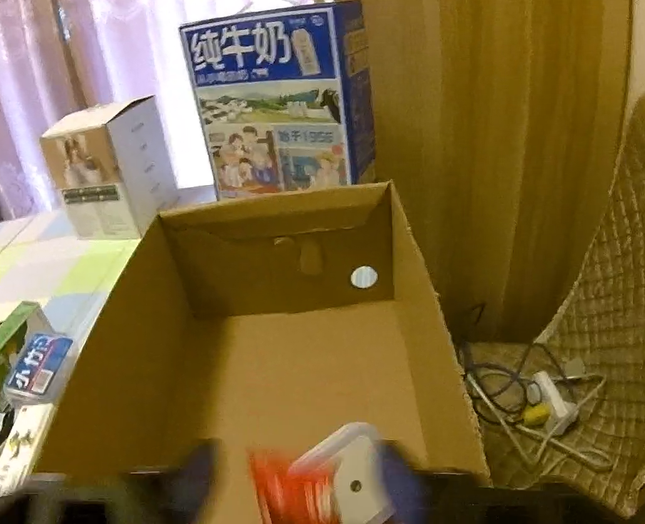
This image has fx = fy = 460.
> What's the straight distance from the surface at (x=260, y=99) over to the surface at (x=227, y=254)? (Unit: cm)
25.4cm.
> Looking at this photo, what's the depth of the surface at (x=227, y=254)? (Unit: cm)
43.1cm.
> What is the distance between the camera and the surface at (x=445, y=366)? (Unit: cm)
24.0cm.
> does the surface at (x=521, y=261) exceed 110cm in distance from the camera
No.
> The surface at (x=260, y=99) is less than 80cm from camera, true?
Yes.
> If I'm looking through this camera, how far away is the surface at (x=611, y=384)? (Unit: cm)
64.9cm.
